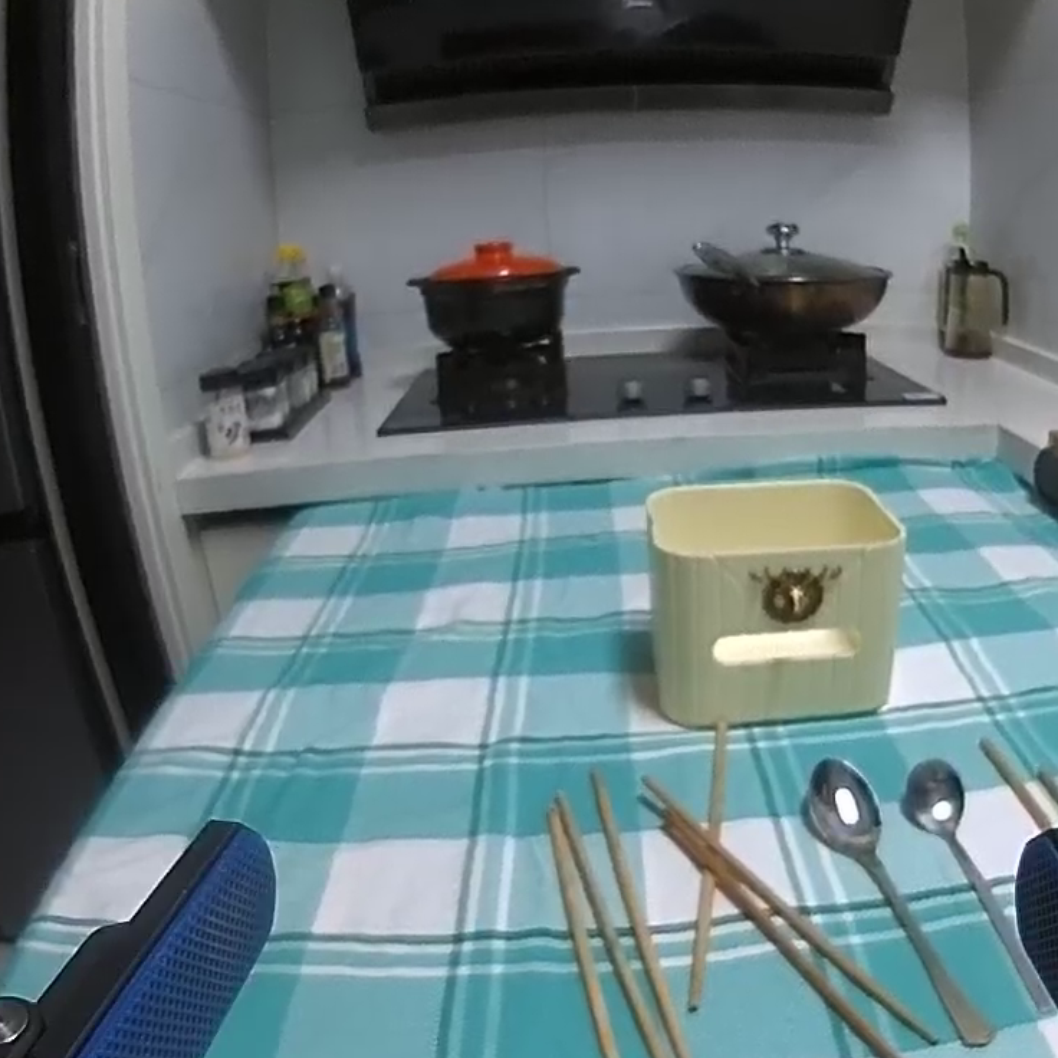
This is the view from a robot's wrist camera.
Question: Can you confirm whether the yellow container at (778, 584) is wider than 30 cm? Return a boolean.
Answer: false

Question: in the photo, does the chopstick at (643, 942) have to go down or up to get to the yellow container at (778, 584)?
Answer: up

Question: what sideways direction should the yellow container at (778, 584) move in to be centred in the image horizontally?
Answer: left

